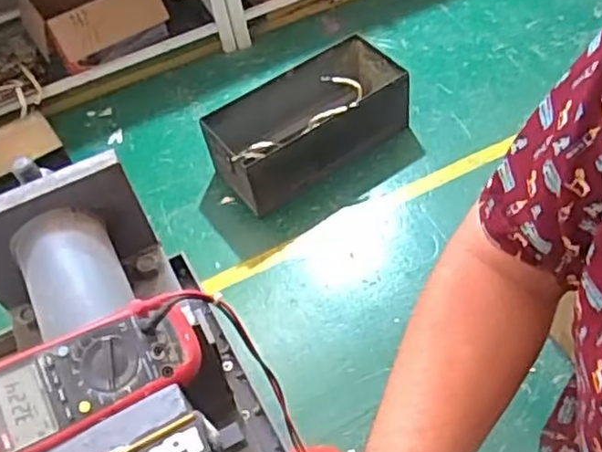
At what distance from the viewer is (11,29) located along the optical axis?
250.8 centimetres

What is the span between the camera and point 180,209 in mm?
1983

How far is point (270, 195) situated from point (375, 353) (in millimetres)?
553

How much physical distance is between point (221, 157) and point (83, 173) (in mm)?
1162

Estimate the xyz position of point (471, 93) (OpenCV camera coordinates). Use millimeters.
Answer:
(564, -439, 2157)

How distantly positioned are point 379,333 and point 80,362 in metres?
1.156

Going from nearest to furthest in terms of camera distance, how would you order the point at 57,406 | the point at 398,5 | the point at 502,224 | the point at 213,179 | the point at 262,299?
the point at 502,224
the point at 57,406
the point at 262,299
the point at 213,179
the point at 398,5

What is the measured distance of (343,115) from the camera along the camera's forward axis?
183.5 centimetres

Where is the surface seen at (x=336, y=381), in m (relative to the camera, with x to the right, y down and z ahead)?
(0.084, 0.369, 1.565)

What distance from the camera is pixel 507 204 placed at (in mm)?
393

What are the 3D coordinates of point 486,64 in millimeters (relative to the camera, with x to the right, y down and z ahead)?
(641, -558, 2242)

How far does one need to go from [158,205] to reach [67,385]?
58.60 inches

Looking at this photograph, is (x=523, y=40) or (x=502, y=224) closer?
(x=502, y=224)

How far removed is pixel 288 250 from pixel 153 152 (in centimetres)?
61.7

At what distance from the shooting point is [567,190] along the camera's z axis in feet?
1.112

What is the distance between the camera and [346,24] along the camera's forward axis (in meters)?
2.571

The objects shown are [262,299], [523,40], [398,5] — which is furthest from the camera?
[398,5]

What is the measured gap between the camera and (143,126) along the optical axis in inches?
88.13

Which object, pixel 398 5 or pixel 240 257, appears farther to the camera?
pixel 398 5

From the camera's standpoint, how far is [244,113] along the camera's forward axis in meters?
1.980

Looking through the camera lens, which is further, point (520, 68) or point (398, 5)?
point (398, 5)

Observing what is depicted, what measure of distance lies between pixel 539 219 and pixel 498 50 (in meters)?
2.085

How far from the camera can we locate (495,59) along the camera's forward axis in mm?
2253
